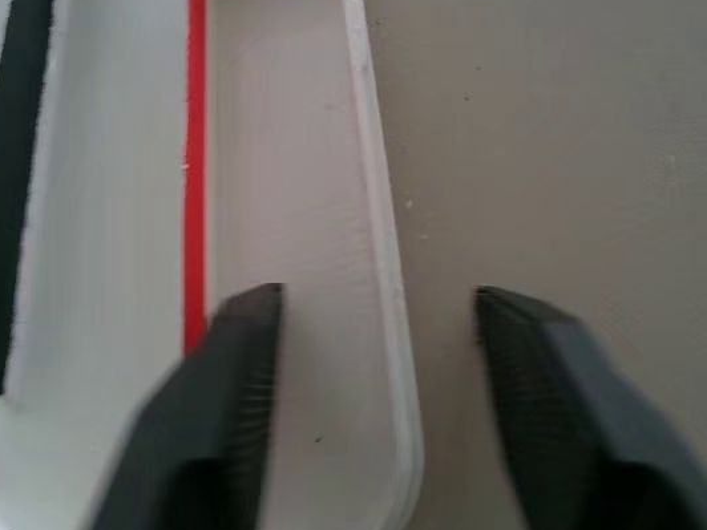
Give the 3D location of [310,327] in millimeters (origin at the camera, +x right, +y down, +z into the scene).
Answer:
(-9, 13, 106)

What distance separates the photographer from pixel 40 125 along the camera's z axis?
0.405ft

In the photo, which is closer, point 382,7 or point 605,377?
point 605,377

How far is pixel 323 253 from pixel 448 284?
27 mm

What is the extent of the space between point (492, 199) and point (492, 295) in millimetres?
22

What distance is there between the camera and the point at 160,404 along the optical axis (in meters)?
0.069

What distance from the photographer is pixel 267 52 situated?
129mm

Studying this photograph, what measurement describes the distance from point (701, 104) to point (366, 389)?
9.3 centimetres

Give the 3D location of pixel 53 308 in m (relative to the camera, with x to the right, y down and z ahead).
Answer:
(-0.069, 0.010, 0.119)

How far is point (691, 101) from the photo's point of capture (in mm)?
112

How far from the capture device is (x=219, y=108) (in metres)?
0.126

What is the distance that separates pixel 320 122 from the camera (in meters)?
0.121

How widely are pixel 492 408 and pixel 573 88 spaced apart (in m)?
0.072

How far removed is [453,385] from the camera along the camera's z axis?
96 mm

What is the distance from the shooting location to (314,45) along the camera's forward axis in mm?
127

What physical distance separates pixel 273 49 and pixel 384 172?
0.147ft

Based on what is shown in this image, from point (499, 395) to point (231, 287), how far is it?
58 millimetres

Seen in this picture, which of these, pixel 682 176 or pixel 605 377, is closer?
pixel 605 377

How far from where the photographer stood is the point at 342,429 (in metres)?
0.095

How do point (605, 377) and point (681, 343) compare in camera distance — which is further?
point (681, 343)

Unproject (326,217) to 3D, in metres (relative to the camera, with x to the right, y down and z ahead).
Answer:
(-0.006, -0.010, 0.114)
